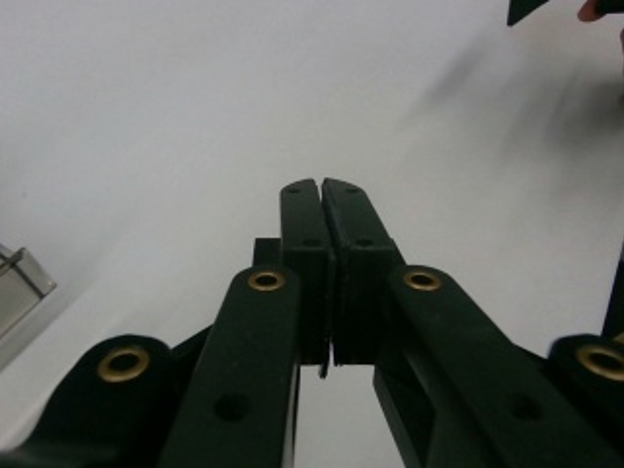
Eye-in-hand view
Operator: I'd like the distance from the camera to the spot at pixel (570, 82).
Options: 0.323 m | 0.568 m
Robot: 0.323 m
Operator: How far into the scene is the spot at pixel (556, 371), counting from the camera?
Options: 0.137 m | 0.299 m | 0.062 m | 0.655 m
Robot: 0.062 m
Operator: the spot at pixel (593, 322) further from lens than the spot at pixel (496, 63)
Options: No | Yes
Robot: No
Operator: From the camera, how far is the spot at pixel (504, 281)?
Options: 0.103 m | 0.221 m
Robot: 0.221 m
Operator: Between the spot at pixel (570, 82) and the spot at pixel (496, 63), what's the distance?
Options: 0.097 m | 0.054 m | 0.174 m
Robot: 0.054 m
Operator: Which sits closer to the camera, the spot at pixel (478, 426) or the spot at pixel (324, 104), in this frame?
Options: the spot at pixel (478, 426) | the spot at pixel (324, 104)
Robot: the spot at pixel (478, 426)
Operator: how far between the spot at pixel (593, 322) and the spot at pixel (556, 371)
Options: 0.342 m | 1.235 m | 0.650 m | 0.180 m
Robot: 0.180 m
